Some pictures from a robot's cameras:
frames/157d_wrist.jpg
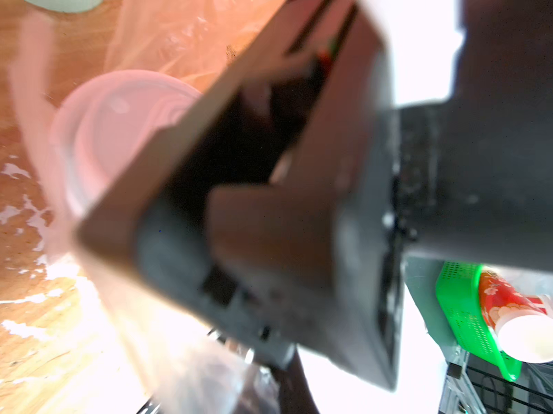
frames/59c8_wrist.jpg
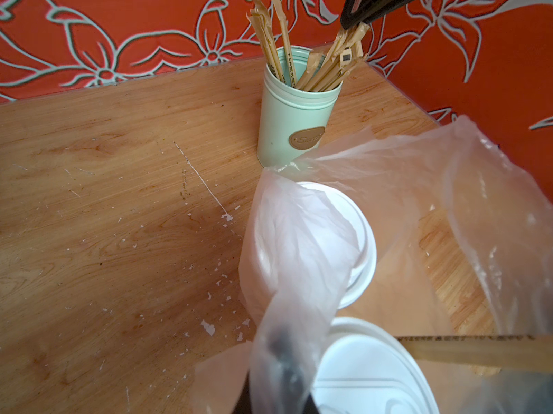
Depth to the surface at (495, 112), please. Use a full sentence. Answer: Relative to the camera, the surface at (495, 112) sits at a depth of 509 mm.
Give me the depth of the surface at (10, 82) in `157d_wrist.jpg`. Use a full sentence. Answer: The photo places the surface at (10, 82) in `157d_wrist.jpg` at a depth of 212 mm.
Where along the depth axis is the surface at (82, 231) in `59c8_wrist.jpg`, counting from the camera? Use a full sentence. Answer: The distance between the camera and the surface at (82, 231) in `59c8_wrist.jpg` comes out to 310 mm.
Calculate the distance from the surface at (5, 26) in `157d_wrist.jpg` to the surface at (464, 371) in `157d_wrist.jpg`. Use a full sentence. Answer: A string stretched from the surface at (5, 26) in `157d_wrist.jpg` to the surface at (464, 371) in `157d_wrist.jpg` would measure 953 mm.
